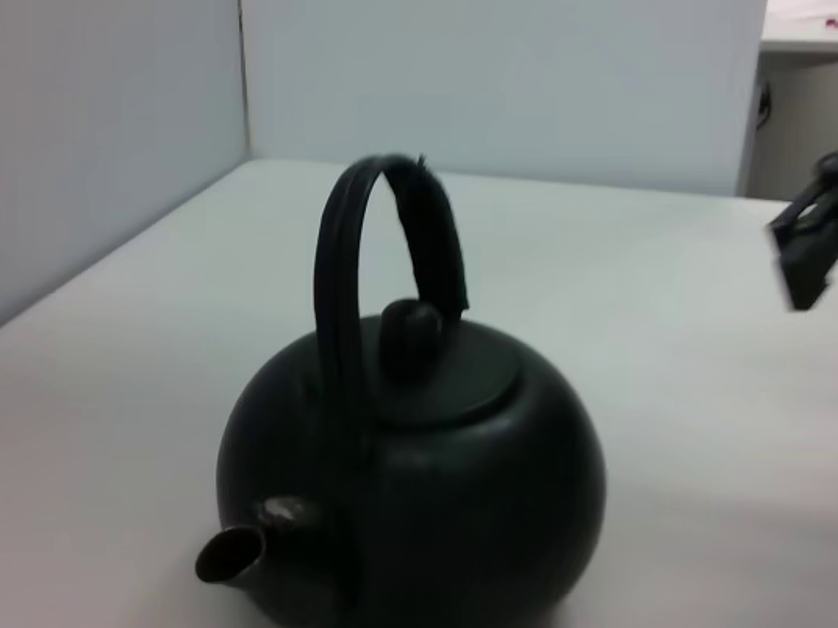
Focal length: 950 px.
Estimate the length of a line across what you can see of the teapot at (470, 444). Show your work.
True size ≈ 12.4 cm
Endpoints: (274, 356), (604, 505)
Apparent size = √((604 - 274)² + (505 - 356)²) = 362 px
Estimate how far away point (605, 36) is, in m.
0.705
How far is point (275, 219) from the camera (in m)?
0.700
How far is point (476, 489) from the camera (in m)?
0.287
